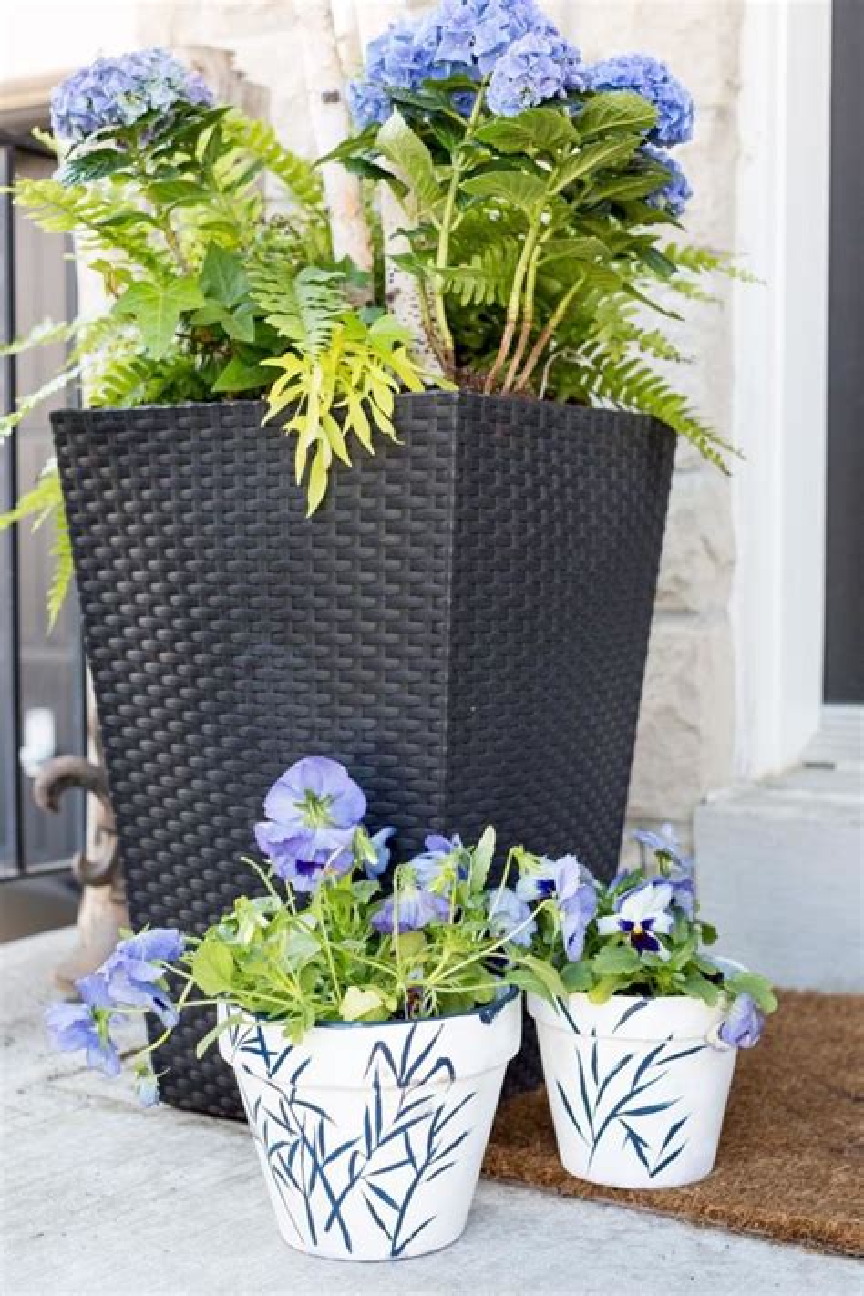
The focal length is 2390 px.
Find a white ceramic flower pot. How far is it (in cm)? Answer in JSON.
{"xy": [372, 1125], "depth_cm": 152.3}
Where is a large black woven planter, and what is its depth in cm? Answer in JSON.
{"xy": [360, 635], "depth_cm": 167.3}
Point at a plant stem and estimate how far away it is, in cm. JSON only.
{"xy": [447, 237], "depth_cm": 169.7}
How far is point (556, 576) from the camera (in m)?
1.74
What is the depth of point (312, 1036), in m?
1.52
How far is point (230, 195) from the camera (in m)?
1.81
